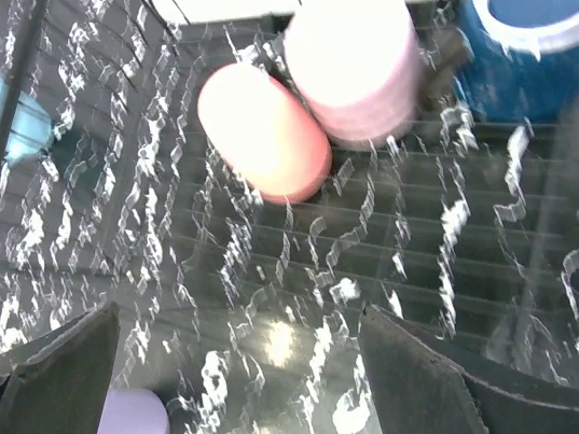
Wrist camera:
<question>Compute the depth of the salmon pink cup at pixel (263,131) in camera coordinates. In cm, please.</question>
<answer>29.1 cm.</answer>
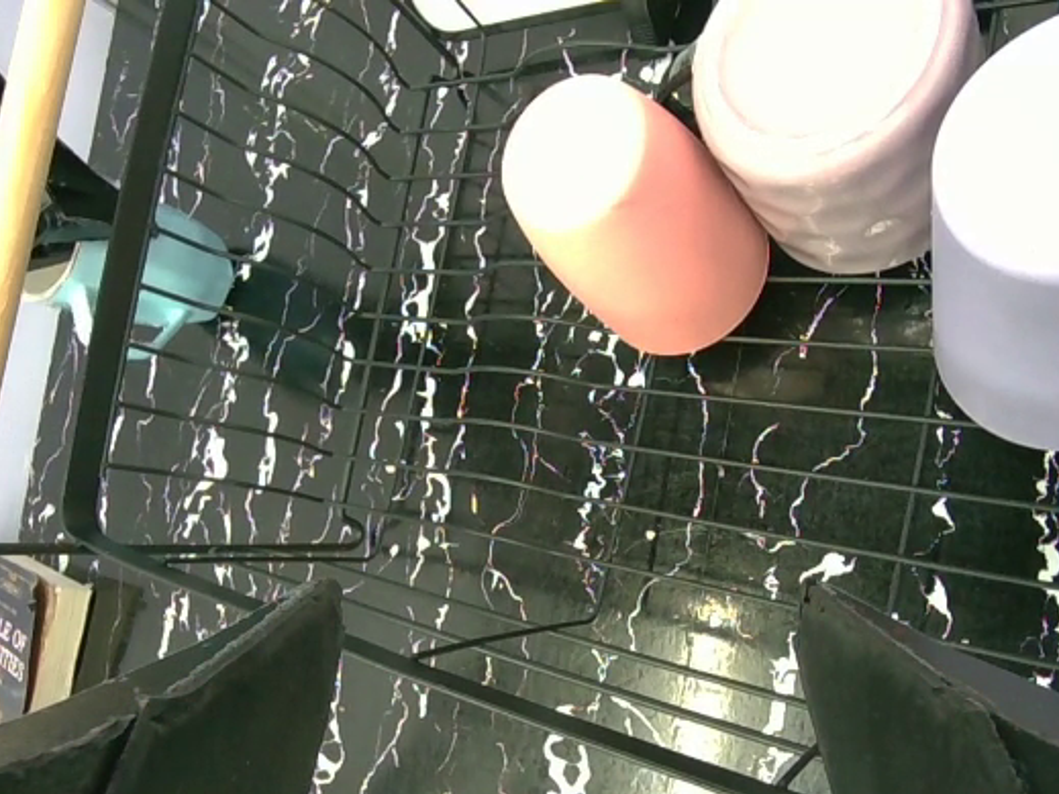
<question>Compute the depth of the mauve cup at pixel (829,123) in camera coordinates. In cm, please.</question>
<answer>23.3 cm.</answer>
